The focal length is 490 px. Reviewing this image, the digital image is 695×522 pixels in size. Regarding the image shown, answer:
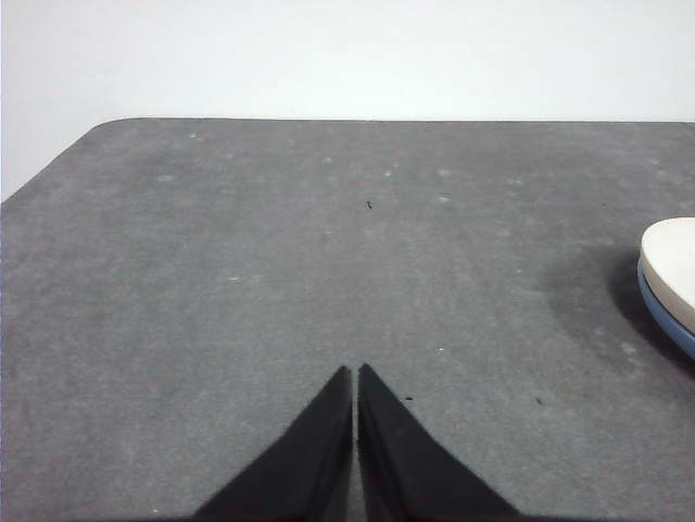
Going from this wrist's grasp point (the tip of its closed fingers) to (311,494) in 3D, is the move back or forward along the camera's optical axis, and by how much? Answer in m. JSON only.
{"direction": "back", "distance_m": 0.051}

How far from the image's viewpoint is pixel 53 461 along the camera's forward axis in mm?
234

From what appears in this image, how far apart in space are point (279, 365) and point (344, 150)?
1.218 ft

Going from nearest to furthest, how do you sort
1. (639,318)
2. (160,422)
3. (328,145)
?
(160,422) < (639,318) < (328,145)

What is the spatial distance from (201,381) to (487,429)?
0.158 m

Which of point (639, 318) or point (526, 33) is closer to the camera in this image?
point (639, 318)

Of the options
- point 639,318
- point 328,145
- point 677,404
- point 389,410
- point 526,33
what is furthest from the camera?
point 526,33

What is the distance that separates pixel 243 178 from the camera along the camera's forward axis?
0.522 m

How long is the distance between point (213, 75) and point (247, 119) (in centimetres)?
7.0

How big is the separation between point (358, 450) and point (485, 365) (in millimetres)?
99

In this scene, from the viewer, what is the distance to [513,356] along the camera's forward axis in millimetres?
305

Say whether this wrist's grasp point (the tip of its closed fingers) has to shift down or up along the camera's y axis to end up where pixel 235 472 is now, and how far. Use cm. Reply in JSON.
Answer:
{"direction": "down", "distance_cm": 6.9}

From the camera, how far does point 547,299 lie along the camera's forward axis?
35.7 centimetres

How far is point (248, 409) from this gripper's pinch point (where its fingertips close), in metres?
0.160

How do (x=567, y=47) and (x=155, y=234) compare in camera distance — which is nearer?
(x=155, y=234)

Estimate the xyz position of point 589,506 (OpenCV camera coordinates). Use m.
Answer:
(0.106, 0.111, 0.224)

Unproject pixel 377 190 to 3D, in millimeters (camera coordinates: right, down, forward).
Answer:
(22, -73, 509)

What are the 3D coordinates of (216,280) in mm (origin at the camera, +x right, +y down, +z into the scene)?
(-102, 14, 363)

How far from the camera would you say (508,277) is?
1.245 ft

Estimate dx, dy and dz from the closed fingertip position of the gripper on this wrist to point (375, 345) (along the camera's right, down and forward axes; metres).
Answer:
(0.011, 0.023, 0.186)

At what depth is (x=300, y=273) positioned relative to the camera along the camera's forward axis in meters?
0.375

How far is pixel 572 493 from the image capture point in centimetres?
22.9

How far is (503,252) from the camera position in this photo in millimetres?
410

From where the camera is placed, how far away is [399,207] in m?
0.479

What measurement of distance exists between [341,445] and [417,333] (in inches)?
8.96

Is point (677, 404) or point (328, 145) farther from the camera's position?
point (328, 145)

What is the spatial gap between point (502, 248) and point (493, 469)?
0.218 meters
